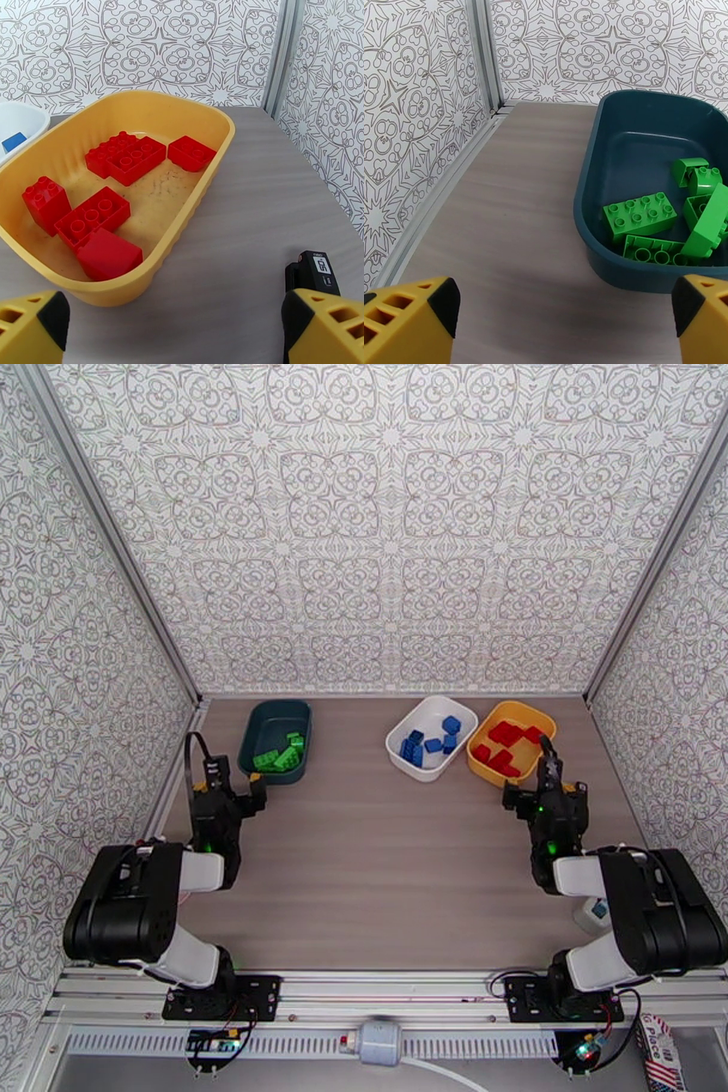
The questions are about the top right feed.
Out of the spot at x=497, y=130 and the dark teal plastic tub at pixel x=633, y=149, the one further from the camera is the spot at x=497, y=130.
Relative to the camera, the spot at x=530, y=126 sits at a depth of 0.375 meters.
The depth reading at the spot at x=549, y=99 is 0.467 meters.
